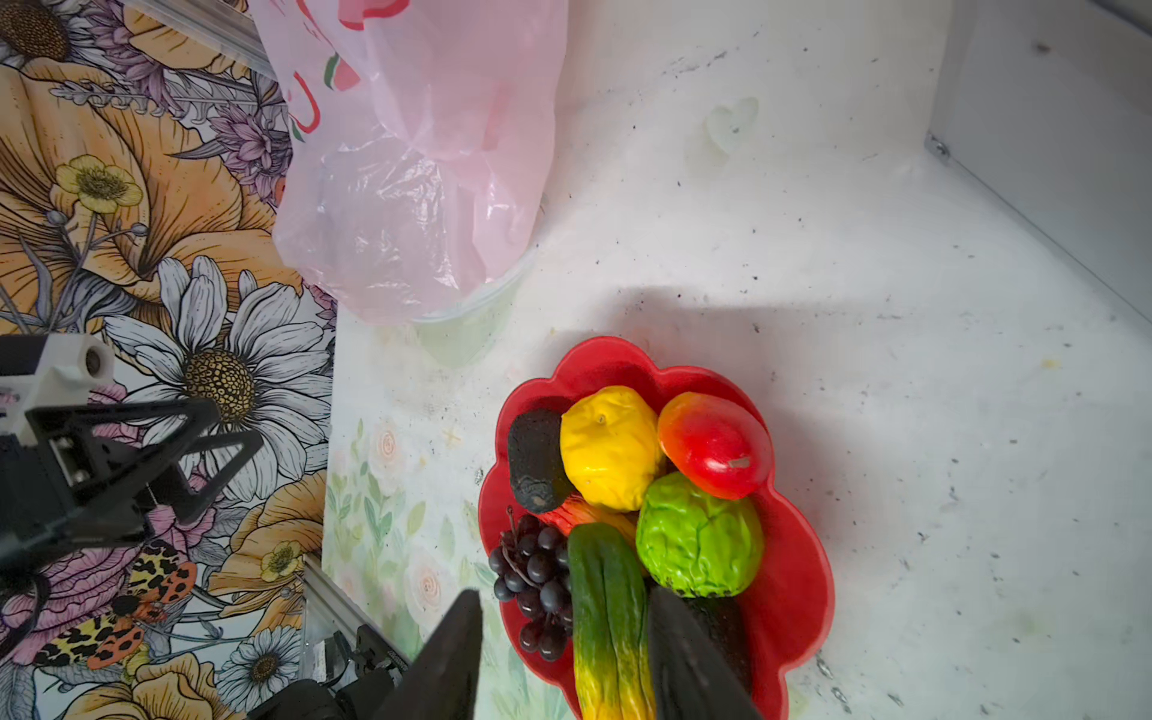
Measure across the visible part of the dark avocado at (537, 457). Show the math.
True size ≈ 7.2 cm
Opposite edges: (529, 411), (547, 512)
Size in pixels = sqrt((547 - 529)^2 + (512 - 411)^2) = 103 px
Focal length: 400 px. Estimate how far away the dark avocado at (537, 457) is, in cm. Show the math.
Depth = focal length * true size / size in pixels = 400 * 7.2 / 103 = 28.0 cm
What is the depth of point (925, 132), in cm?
21.3
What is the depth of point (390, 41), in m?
0.227
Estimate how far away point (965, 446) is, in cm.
20.2
